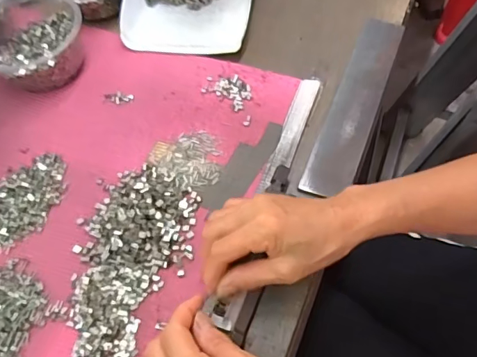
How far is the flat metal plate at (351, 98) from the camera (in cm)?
50.4
